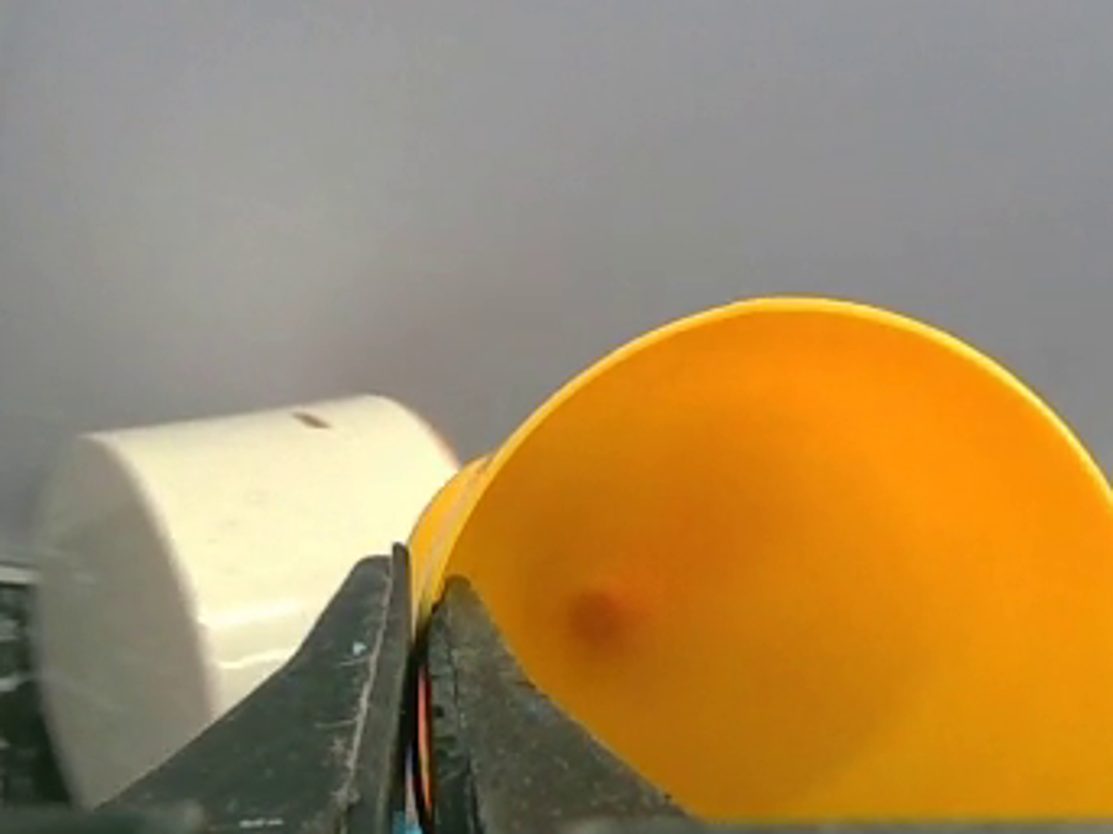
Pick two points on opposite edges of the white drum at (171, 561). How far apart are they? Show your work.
Real size ≈ 23.4 cm
Endpoints: (42, 691), (333, 399)
Size in pixels = √((333 − 42)² + (691 − 399)²) = 412 px
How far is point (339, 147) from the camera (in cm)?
67.0
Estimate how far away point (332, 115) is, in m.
0.657
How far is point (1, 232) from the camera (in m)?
0.670
